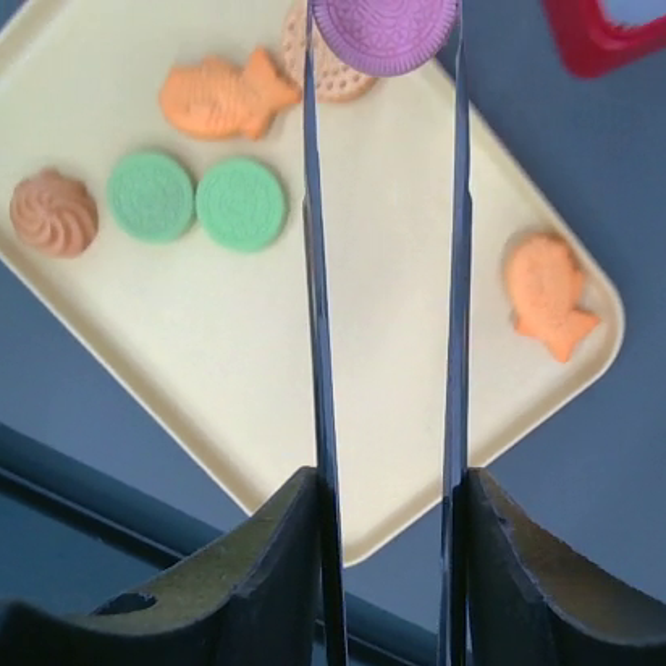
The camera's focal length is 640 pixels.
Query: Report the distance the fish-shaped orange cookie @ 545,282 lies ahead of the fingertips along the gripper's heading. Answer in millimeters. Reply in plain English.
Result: The along-axis distance from the fingertips to the fish-shaped orange cookie @ 545,282 works out to 153mm.
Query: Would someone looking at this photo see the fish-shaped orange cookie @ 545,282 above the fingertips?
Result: Yes.
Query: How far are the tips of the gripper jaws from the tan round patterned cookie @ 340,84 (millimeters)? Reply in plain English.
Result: The distance from the fingertips to the tan round patterned cookie @ 340,84 is 214mm.
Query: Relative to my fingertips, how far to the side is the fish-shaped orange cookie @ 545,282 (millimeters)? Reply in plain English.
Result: In the left-right direction, the fish-shaped orange cookie @ 545,282 is displaced from the claw by 68mm right.
